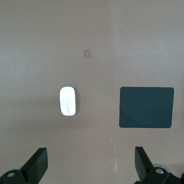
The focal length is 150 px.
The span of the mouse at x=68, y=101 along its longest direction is 4.4 in.
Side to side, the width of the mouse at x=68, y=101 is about 2.4 in.
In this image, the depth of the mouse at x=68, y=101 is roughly 22.1 in.
